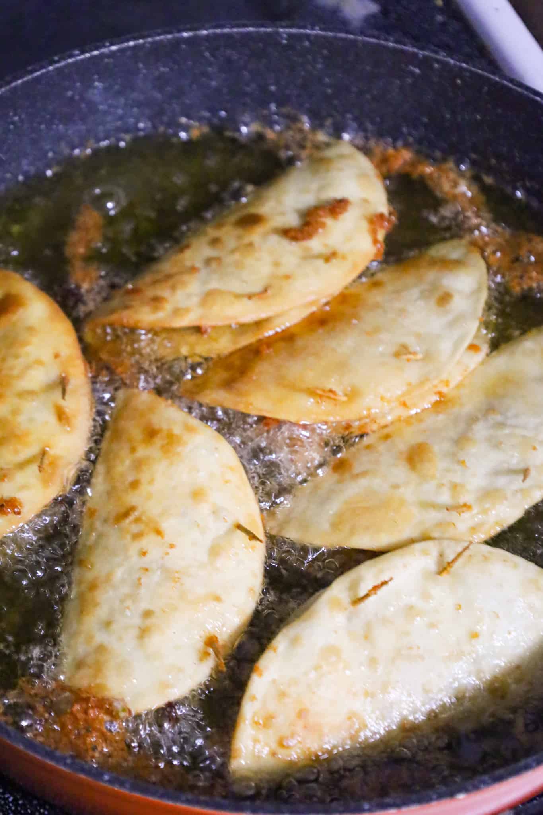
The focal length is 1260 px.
[request] Does the gap between the lens and pixel <303, 247> exceed 1000 mm? Yes or no?
[reply] No
[request] How far does pixel <500, 371> lie from the point of view of this shot?
[reply] 584 mm
[request] What is the depth value of the fried tortilla located at <162, 556>?
[reply] 523 mm
[request] Can you tell how far pixel <231, 297> is from the camera?
[reply] 587 mm
[request] From the camera, how far is pixel <364, 476>?
[reply] 552 mm
